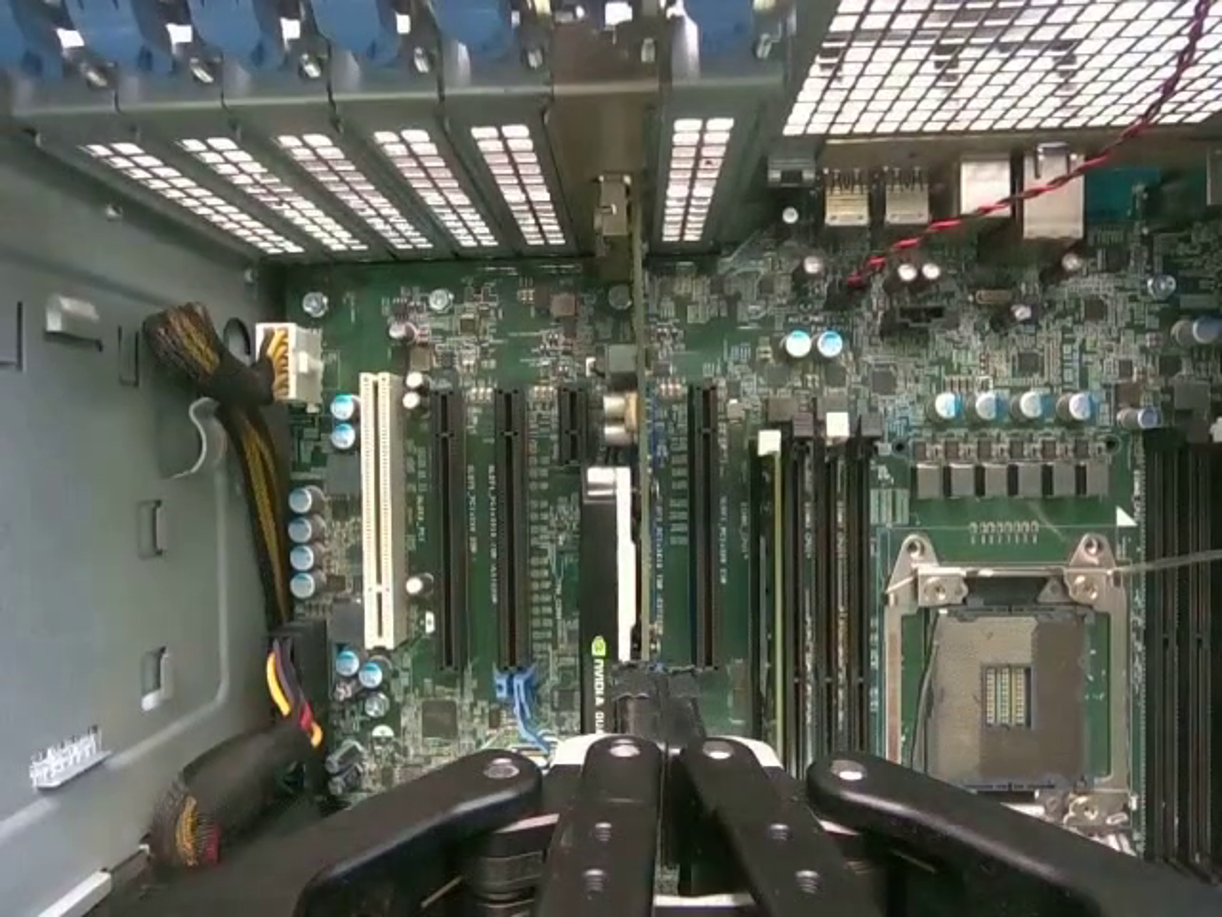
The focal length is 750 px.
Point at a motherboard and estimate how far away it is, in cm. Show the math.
Pixel: (860, 511)
Endpoints: (298, 531), (1179, 531)
Span in the image = 1179 − 298 = 881 px
Real span ≈ 27.9 cm
Depth = focal length × real span ÷ span in the image = 750 × 27.9 ÷ 881 = 23.8 cm
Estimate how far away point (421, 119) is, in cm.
14.4
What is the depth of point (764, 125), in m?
0.153
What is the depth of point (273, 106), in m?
0.137
